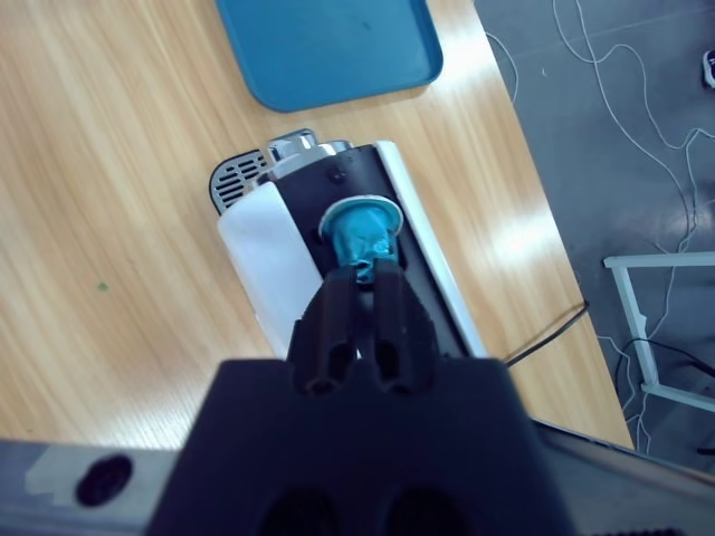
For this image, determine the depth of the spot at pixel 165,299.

30.6 cm

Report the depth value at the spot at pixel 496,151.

43.7 cm

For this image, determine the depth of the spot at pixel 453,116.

41.4 cm

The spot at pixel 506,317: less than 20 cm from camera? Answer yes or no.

no

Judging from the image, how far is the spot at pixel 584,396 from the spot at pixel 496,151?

38.3 cm

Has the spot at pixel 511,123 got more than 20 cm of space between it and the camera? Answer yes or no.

yes

